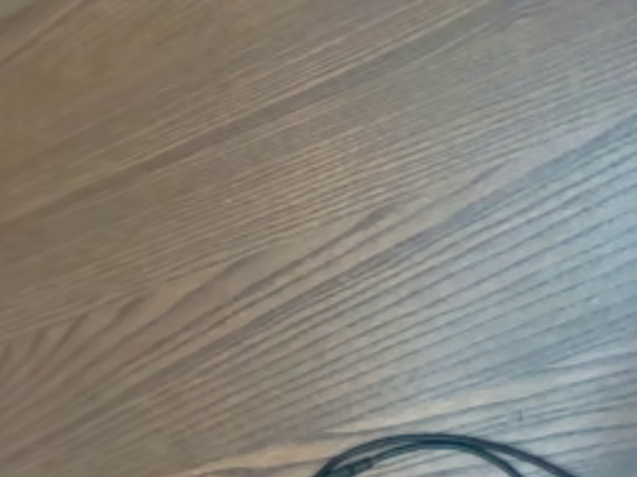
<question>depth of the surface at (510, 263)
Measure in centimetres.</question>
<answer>Around 48.1 centimetres.</answer>
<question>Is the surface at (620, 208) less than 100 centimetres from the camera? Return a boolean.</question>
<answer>True</answer>
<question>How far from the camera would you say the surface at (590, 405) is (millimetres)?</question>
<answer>Around 457 millimetres.</answer>
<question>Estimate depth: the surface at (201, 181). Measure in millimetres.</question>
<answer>Around 558 millimetres.</answer>
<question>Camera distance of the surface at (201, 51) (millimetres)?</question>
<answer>Around 572 millimetres.</answer>
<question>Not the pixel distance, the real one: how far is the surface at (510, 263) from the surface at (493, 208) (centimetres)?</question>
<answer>Around 3.4 centimetres.</answer>
